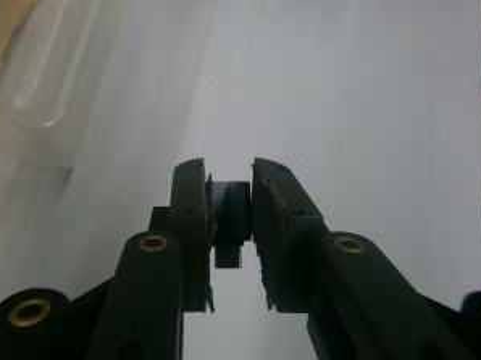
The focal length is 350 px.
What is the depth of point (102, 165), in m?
0.226
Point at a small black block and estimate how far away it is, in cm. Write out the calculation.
Pixel: (230, 218)
Opposite edges: (229, 182), (235, 267)
Span in pixels = √((235 - 229)² + (267 - 182)²) = 85 px
Actual span ≈ 2.3 cm
Distance = focal length × actual span / span in pixels = 350 × 2.3 / 85 = 9.5 cm
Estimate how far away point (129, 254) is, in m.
0.068
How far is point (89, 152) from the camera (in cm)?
22.9
